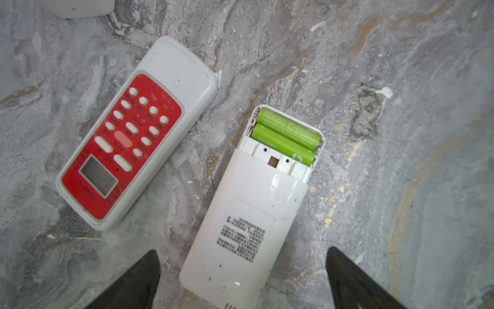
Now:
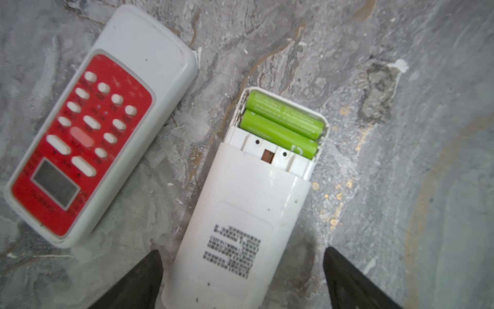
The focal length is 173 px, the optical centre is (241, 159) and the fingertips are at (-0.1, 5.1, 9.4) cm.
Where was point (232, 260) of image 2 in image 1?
[241, 246]
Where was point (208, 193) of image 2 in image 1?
[223, 190]
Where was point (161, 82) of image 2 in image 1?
[189, 98]
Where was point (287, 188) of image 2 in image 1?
[289, 189]
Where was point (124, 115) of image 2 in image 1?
[158, 123]
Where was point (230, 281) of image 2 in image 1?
[239, 264]
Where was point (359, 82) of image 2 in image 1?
[351, 104]
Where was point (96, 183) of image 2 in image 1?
[131, 178]
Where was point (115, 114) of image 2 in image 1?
[151, 122]
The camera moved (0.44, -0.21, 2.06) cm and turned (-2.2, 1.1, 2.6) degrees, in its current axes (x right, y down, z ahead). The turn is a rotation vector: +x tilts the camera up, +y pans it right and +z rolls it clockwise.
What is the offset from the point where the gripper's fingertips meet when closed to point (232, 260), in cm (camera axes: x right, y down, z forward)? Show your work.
Same point in image 1: (241, 246)
Lens distortion: small
Corrected for the turn = (241, 246) rotated by (2.2, -1.1, -2.6) degrees = (241, 238)
Parallax in y = 238 - 260 = -22 px
Pixels from centre = 238 - 159 = 79 px
Depth = (focal length * move down - pixels from centre * move ahead) / parallax = (173 * (-0.21) - 79 * 2.06) / (-22) = (-36.33 - 162.74) / (-22) = -199.07 / (-22) = 9.0 cm
Right of the camera ~ -0.5 cm
Down from the camera ~ 4.9 cm
Offset = (right, down, depth) - fingertips = (-0.5, 4.9, 9.0) - (-0.1, 5.1, 9.4) = (-0.4, -0.2, -0.4) cm
Is that point where the fingertips would close? yes
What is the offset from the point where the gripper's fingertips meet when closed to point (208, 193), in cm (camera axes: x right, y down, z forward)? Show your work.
Same point in image 1: (223, 190)
Lens distortion: small
Corrected for the turn = (223, 190) rotated by (2.2, -1.1, -2.6) degrees = (221, 184)
Parallax in x = 221 - 208 = 13 px
Pixels from centre = 221 - 241 = -20 px
Depth = (focal length * move right - pixels from centre * move ahead) / parallax = (173 * 0.44 - (-20) * 2.06) / 13 = (76.12 - (-41.2)) / 13 = 117.32 / 13 = 9.0 cm
Right of the camera ~ -1.7 cm
Down from the camera ~ 1.6 cm
Offset = (right, down, depth) - fingertips = (-1.7, 1.6, 9.0) - (-0.1, 5.1, 9.4) = (-1.6, -3.5, -0.4) cm
Is that point where the fingertips would close? no
